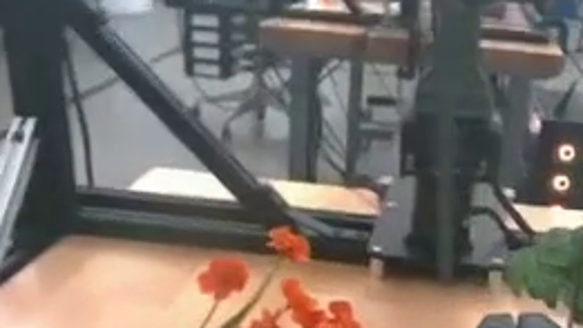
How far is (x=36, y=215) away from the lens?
70.1cm

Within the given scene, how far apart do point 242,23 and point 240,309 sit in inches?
60.34

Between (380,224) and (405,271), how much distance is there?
0.187 feet

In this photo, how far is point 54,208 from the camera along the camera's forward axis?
0.71 meters

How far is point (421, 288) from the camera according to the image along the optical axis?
61.3 centimetres

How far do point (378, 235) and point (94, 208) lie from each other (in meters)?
0.27

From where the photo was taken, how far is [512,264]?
487mm

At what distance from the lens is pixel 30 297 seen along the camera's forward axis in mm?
615

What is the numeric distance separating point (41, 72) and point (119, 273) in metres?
0.18

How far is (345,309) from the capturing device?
546 mm

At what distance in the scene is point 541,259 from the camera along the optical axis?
0.48 m

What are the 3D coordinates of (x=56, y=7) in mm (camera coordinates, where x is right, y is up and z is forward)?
(-184, 125, 658)

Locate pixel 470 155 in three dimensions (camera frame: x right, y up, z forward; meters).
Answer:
(0.151, 0.008, 0.607)

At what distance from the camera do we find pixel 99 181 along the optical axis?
76.6 centimetres

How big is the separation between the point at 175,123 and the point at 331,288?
197mm

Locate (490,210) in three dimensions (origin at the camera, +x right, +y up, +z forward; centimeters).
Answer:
(17.8, -4.1, 63.4)

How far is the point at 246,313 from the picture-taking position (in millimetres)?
544
